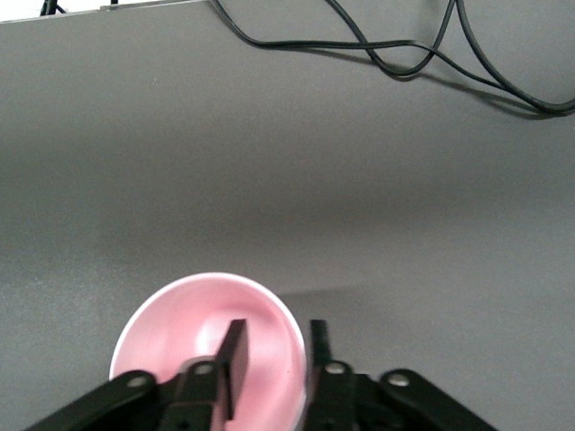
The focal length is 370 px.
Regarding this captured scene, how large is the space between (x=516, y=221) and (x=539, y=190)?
2.8 centimetres

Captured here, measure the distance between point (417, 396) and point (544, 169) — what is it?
8.44 inches

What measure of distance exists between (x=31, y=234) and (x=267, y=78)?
189 millimetres

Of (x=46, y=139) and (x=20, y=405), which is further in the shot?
(x=46, y=139)

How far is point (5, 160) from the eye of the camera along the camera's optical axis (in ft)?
0.82

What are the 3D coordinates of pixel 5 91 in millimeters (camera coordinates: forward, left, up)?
(263, 201, 88)

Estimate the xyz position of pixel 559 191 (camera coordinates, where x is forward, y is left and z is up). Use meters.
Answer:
(0.239, -0.182, 0.016)

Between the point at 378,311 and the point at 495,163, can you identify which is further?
the point at 495,163

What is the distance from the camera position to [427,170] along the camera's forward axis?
24.4 cm

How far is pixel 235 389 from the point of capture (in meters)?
0.14

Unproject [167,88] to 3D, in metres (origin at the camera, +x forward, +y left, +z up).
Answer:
(0.262, 0.085, 0.090)

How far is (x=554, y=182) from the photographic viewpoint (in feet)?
0.79

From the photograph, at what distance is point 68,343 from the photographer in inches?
8.69

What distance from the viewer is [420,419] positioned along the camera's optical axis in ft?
0.30

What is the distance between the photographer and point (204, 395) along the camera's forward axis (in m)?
0.10

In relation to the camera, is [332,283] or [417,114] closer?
[332,283]

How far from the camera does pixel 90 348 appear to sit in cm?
22.0

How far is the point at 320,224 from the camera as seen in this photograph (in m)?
0.24

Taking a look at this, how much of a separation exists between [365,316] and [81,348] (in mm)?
171

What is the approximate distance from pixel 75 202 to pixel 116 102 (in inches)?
2.97

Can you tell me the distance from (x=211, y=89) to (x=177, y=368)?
0.18 meters
